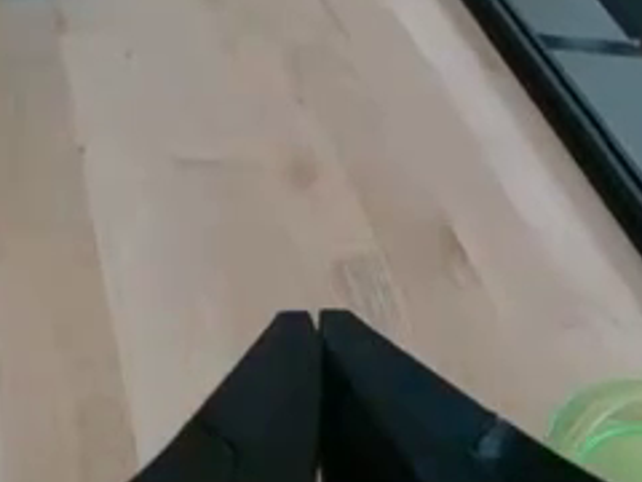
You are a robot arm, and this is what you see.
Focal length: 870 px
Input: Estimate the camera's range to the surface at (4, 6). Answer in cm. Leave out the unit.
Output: 45.1
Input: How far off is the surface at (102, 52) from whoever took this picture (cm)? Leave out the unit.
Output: 45.3
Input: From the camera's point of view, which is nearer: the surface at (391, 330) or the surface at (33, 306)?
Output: surface at (33, 306)
